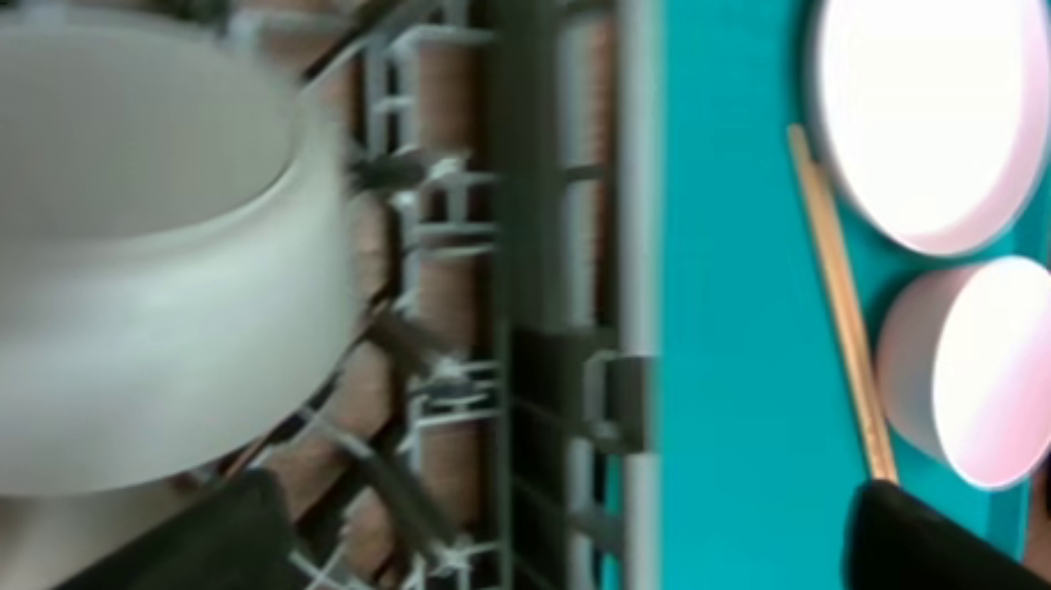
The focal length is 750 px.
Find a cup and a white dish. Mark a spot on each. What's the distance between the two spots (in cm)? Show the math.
Cup: pixel (973, 360), depth ≈ 41.7 cm
White dish: pixel (932, 65), depth ≈ 40.9 cm
Difference across the image ≈ 16.5 cm
Depth difference = 41.7 − 40.9 = 0.8 cm
Straight-line distance = √(difference across the image² + depth difference²) = √(16.5² + 0.8²) = 16.5 cm
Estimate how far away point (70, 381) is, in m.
0.132
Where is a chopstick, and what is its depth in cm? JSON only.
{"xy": [821, 208], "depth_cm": 37.6}
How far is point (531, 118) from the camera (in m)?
0.259
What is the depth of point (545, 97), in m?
0.250
